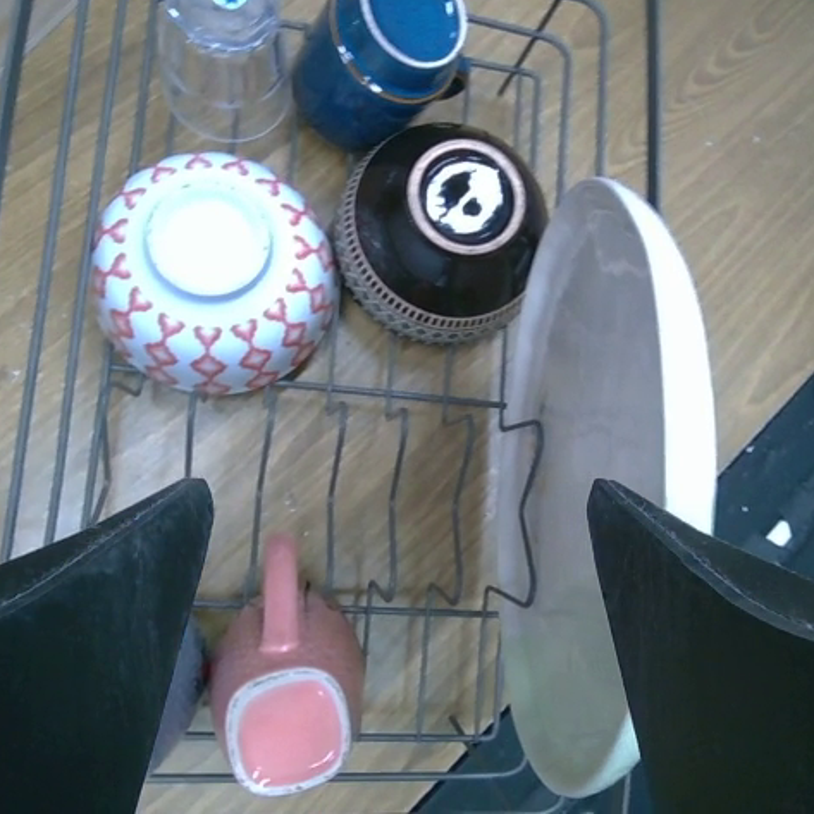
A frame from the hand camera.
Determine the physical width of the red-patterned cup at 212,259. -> about 0.105 m
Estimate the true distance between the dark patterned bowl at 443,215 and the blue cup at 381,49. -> about 0.072 m
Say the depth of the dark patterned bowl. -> about 0.296 m
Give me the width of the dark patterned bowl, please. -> about 0.096 m
